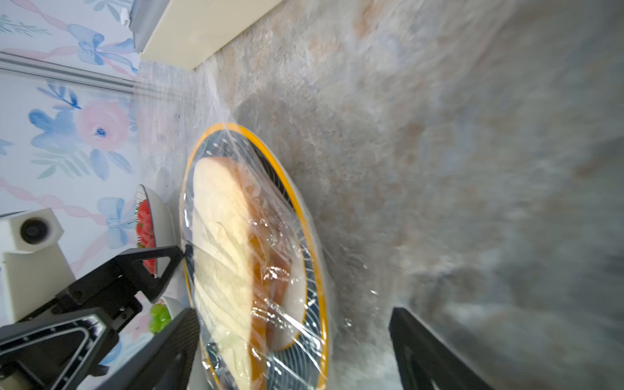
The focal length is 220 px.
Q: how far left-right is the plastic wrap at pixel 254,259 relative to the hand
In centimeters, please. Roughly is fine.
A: Should be 3 cm left.
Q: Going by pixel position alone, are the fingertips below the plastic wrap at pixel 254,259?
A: Yes.
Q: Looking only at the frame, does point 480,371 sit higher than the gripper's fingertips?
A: No.
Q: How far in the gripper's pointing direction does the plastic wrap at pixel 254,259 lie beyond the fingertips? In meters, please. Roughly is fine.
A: 0.04 m ahead.
